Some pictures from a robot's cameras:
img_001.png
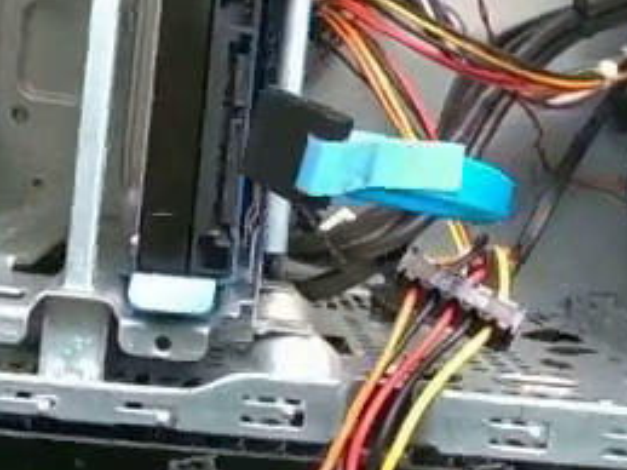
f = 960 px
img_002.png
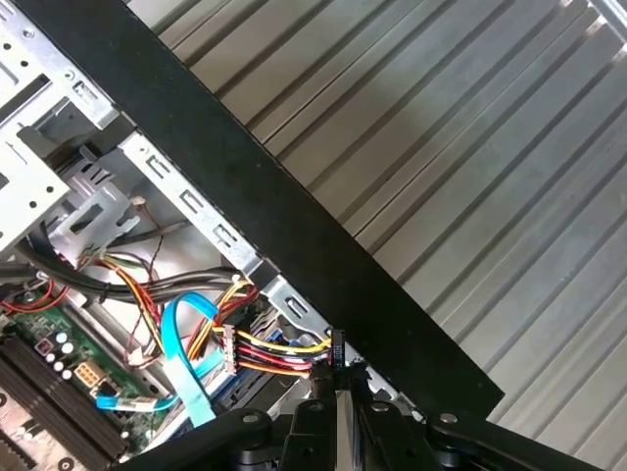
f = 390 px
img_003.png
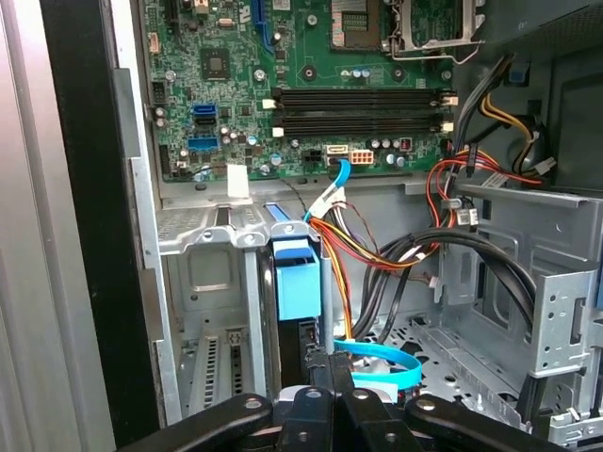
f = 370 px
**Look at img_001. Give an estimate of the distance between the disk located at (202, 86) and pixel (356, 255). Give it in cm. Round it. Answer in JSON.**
{"result_cm": 10}

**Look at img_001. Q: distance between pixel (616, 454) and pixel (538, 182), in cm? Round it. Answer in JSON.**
{"result_cm": 17}

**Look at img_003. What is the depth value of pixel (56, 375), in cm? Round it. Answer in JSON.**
{"result_cm": 32}

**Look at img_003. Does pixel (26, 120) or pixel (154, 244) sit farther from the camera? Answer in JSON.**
{"result": "pixel (26, 120)"}

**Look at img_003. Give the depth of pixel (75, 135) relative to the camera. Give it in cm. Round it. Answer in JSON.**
{"result_cm": 13}

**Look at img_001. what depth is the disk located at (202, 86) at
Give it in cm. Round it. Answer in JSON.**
{"result_cm": 19}

